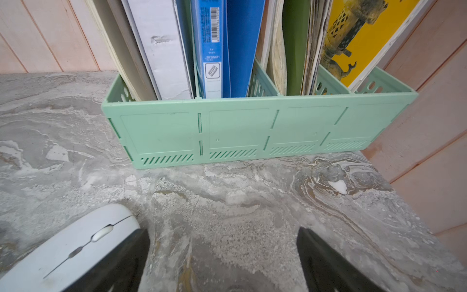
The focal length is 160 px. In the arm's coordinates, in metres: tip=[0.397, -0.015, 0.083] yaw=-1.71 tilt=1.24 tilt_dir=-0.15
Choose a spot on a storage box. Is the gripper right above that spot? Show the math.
Storage box: pixel (169, 133)
Where the gripper would land: (222, 265)
Gap right in the image ≈ -0.058 m
Gap up in the image ≈ 0.095 m
Image right, in the arm's axes = (cos(yaw), sin(yaw)) = (cos(-1.71), sin(-1.71)) = (-0.139, -0.990)
Image up, in the arm's axes = (-sin(yaw), cos(yaw)) = (0.990, -0.139)
Move = gap right · image right + gap up · image up = -0.058 · (-0.139, -0.990) + 0.095 · (0.990, -0.139) = (0.102, 0.044) m
Goal = tip + move = (0.397, -0.015) + (0.102, 0.044) = (0.499, 0.029) m
Distance to move = √(0.102² + 0.044²) = 0.111 m
Lined up (within 0.02 m)? 0.111 ≥ 0.02, so no
